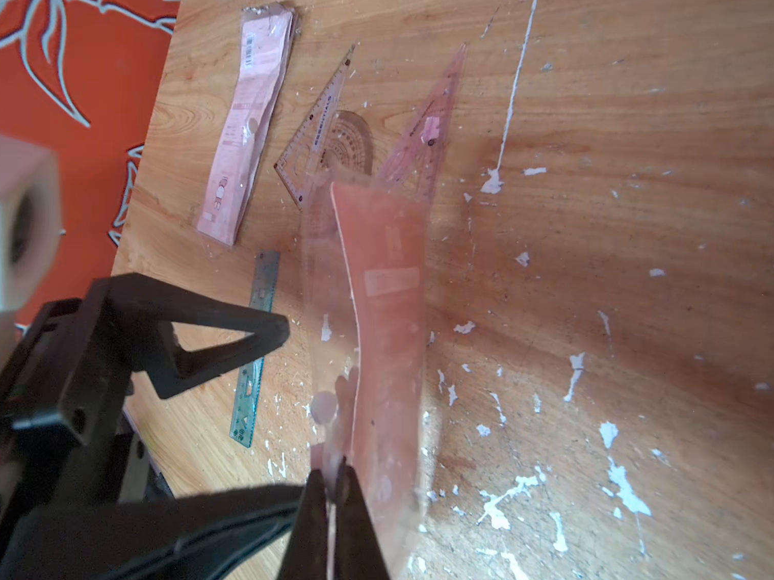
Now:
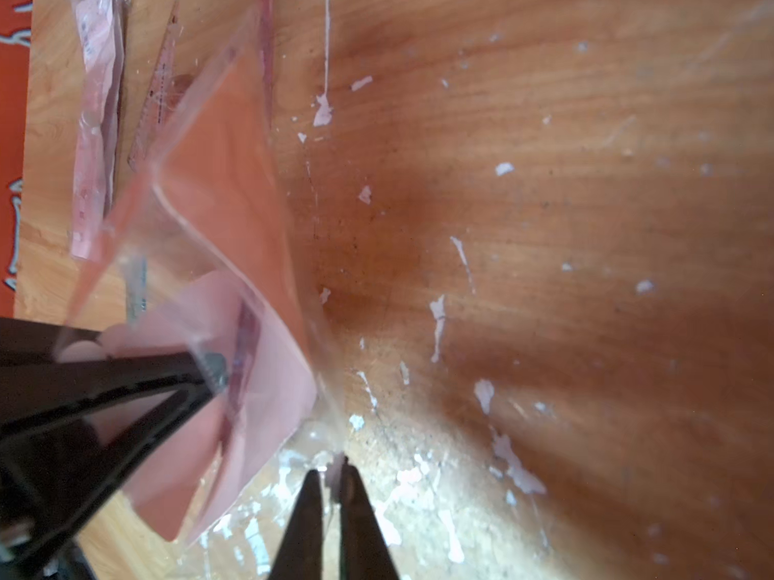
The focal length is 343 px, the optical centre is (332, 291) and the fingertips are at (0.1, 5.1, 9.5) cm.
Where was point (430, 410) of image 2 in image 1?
[556, 435]
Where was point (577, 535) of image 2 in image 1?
[671, 549]
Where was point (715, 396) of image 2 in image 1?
out of view
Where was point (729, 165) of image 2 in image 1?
out of view
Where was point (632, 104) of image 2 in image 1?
out of view
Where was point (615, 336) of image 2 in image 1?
[731, 415]
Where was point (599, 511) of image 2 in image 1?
[693, 536]
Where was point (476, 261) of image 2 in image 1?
[619, 334]
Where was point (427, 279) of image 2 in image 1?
[571, 337]
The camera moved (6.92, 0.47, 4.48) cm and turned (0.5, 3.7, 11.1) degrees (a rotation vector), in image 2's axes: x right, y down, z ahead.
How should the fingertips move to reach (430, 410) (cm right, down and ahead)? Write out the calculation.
Match in image 1: (556, 435)
Lens distortion: small
Corrected for the turn = (556, 435) rotated by (-0.5, -3.7, -11.1) degrees = (549, 390)
Parallax in x = 549 - 430 = 119 px
Pixels from centre = 549 - 332 = 217 px
Depth = (focal length · move right - pixels from centre · move ahead) / parallax = (343 · 6.92 - 217 · 4.48) / 119 = (2373.56 - 972.16) / 119 = 1401.4 / 119 = 11.8 cm
Right of the camera ≈ 3.4 cm
Down from the camera ≈ 3.8 cm
From the fingertips = (right, down, depth) - fingertips = (3.4, 3.8, 11.8) - (0.1, 5.1, 9.5) = (3.3, -1.3, 2.3) cm
Between the fingers? no
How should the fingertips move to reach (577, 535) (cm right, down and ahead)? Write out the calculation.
Match in image 1: (671, 549)
Lens distortion: small
Corrected for the turn = (671, 549) rotated by (-0.5, -3.7, -11.1) degrees = (671, 473)
Parallax in x = 671 - 577 = 94 px
Pixels from centre = 671 - 332 = 339 px
Depth = (focal length · move right - pixels from centre · move ahead) / parallax = (343 · 6.92 - 339 · 4.48) / 94 = (2373.56 - 1518.72) / 94 = 854.84 / 94 = 9.1 cm
Right of the camera ≈ 6.5 cm
Down from the camera ≈ 6.0 cm
From the fingertips = (right, down, depth) - fingertips = (6.5, 6.0, 9.1) - (0.1, 5.1, 9.5) = (6.4, 0.9, -0.4) cm
Between the fingers? no
